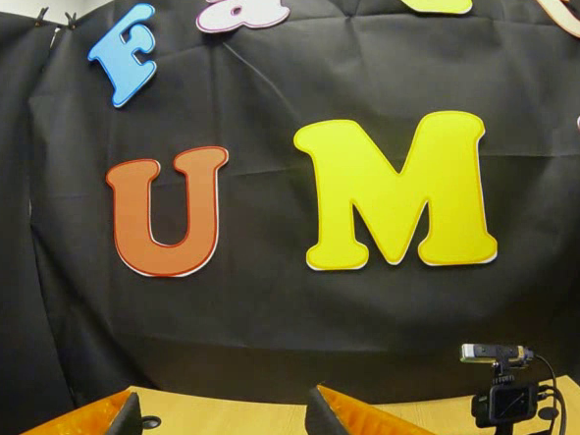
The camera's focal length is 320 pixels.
For this image, determine the depth of the point at <472, 229>. Answer in a sentence.
It's about 47.8 centimeters away.
how about the point at <184, 304>, is it farther than 100 centimeters from the camera
(Y/N)
N.
What's the range from the camera to the point at <400, 63>? Tell me briefly.
50.7 centimeters, roughly.
Quick one: depth of the point at <389, 343>? Tell me briefly.
About 51.1 centimeters.
Distance of the point at <348, 111> from the lens? Tell me briefly.
52.6 centimeters or so.
Along the viewing direction, how far away is the point at <252, 298>? Tell me briefly.
Roughly 55.8 centimeters.
Work out how far the point at <400, 63> is from the point at <472, 229>. Tell me briefly.
Roughly 36.0 centimeters in a straight line.
